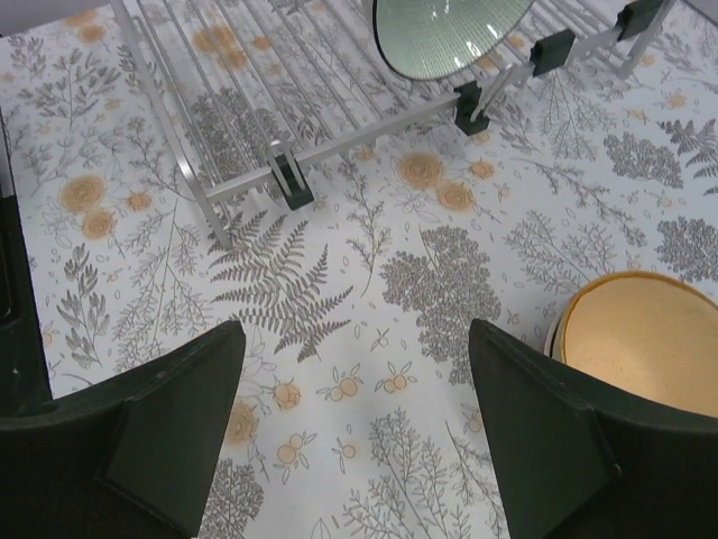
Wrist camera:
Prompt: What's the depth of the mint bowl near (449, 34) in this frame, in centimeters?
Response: Estimated at 26.0 cm.

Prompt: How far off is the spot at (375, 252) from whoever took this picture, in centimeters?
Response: About 35.7 cm.

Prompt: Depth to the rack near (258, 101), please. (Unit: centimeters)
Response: I'd say 43.2 cm.

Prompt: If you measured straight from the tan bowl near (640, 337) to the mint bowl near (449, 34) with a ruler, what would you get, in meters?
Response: About 0.211 m apart.

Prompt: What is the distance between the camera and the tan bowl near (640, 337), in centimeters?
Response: Around 25.7 cm.

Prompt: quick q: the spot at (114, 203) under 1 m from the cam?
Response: Yes

